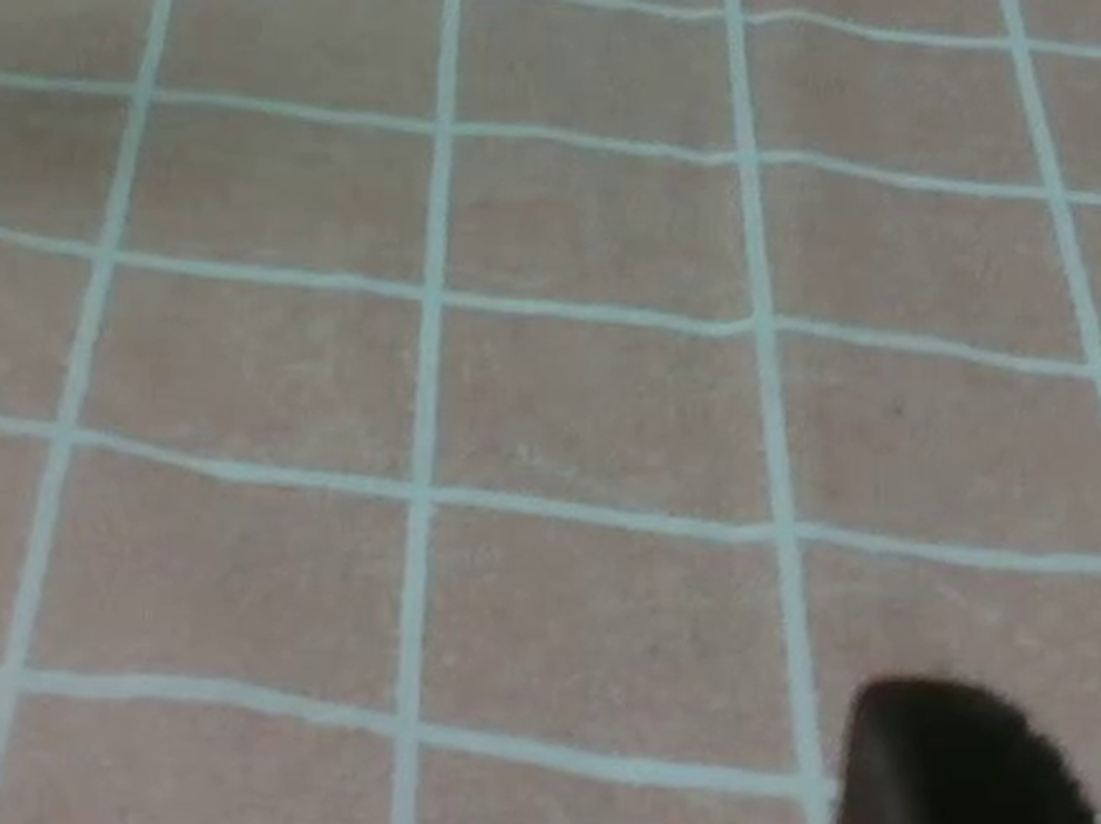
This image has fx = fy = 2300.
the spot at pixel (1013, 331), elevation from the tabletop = 0.00 metres.
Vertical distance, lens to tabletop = 0.23 metres.
